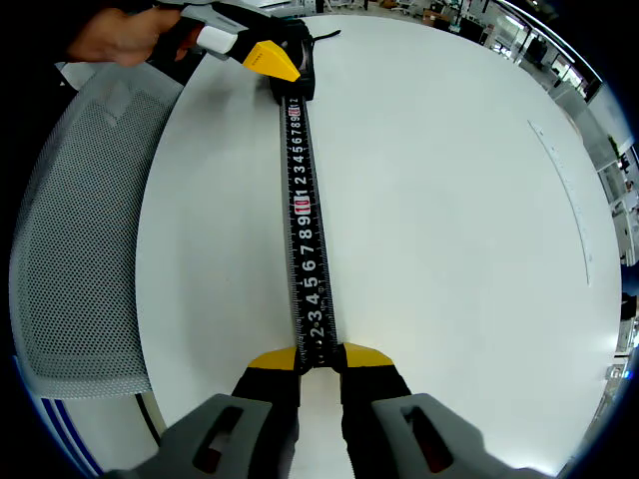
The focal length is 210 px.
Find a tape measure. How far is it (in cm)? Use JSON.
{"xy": [310, 279], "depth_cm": 12.3}
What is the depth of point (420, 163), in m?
0.155
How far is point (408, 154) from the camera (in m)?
0.157
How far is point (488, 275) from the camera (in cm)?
13.0
